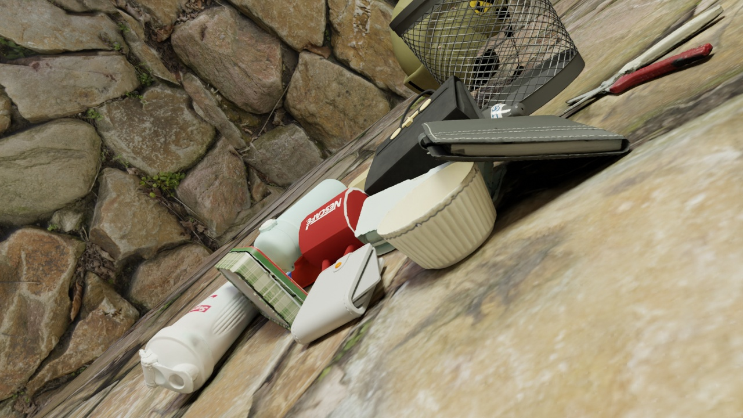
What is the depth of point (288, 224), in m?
0.792
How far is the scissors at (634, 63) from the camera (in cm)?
57.9
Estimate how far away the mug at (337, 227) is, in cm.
74.0
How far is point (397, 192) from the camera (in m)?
0.595
